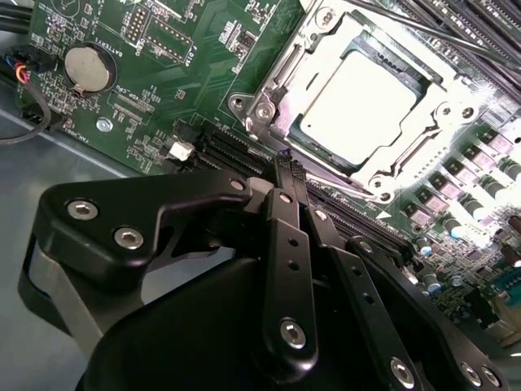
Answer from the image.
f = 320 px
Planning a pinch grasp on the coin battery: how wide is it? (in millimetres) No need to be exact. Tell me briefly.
About 23 millimeters.
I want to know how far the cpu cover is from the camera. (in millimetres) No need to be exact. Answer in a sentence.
It's roughly 145 millimeters from the lens.
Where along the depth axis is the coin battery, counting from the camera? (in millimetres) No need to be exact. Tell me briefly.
Estimated at 145 millimeters.
